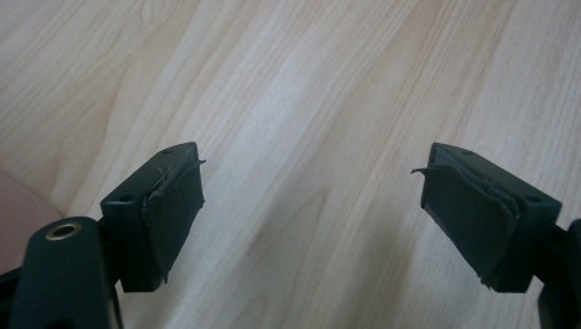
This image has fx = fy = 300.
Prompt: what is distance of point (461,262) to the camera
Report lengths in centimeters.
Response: 11.3

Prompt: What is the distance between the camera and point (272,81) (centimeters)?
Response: 15.5

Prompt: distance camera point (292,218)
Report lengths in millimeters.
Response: 127

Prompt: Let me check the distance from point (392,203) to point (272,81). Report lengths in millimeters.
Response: 85

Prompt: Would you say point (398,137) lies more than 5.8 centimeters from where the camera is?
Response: Yes.

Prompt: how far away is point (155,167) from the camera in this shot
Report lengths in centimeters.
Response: 8.5

